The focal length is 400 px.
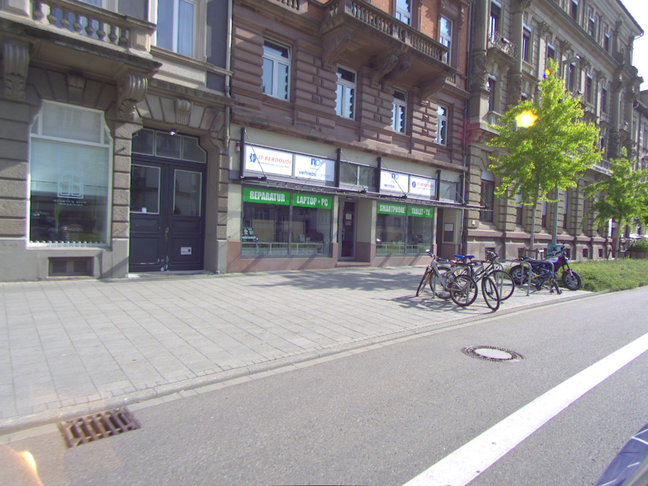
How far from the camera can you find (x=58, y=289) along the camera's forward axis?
7985 mm

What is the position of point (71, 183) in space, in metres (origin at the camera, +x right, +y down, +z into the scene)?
(-5.89, -1.34, 9.33)

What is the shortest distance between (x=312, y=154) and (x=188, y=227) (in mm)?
4554

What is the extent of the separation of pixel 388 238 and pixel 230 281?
8.61 m

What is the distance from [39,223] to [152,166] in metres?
3.37

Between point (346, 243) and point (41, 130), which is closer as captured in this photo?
point (41, 130)

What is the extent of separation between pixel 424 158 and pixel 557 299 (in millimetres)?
8273

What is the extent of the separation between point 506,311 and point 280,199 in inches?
282

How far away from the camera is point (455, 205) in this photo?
18.0 meters

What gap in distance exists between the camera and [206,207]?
1176 cm

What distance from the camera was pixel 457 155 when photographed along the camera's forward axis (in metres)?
18.5

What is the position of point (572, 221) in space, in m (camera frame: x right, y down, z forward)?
(17.04, -1.40, 27.70)

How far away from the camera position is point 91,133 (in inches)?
377

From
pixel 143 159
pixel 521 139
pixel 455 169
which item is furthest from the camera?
pixel 455 169

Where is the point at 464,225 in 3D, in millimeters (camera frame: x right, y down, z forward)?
(6629, -791, 18937)

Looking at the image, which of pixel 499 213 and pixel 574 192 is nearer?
pixel 499 213

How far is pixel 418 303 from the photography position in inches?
334

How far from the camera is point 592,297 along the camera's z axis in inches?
434

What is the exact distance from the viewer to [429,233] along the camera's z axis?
17845 millimetres

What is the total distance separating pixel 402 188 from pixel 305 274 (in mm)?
6385

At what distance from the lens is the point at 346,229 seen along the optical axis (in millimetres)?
16320

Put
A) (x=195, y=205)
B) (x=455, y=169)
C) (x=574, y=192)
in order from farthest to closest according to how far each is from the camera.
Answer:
(x=574, y=192), (x=455, y=169), (x=195, y=205)

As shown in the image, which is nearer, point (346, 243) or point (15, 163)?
point (15, 163)
